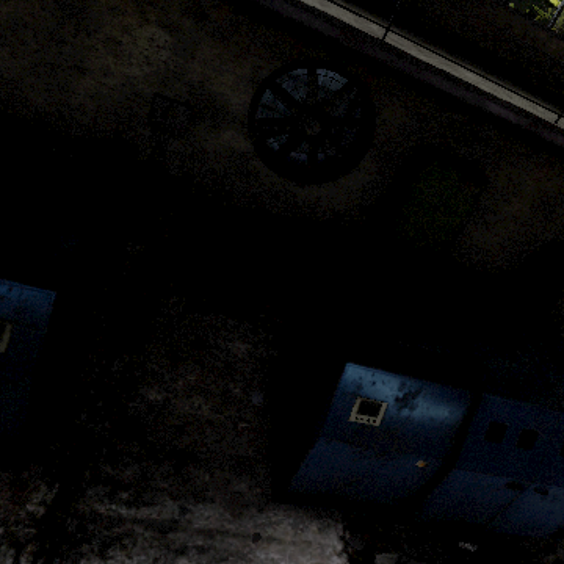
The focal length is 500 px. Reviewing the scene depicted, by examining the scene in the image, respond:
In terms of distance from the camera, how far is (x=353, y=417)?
482 cm

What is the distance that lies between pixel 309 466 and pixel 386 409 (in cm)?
98

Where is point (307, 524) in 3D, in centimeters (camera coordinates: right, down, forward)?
(31, 250, 526)

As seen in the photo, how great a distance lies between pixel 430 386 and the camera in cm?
488

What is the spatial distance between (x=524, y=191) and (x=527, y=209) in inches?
16.9

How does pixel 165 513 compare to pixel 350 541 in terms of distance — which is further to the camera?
pixel 350 541

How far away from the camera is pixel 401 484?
17.7ft

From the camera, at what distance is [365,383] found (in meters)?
4.76

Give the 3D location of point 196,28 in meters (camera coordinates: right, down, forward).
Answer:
(-1.24, -3.86, 7.80)

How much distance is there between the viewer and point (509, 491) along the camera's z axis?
17.6ft

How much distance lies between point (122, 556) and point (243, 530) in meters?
1.08

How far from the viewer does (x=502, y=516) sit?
224 inches

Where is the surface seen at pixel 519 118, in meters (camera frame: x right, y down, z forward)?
(3.11, -2.13, 6.12)

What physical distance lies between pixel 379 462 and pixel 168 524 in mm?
2084

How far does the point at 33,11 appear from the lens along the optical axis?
775 cm

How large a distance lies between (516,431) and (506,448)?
0.21 meters

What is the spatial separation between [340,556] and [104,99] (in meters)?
7.48

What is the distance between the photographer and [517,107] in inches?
233

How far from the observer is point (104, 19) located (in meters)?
7.77
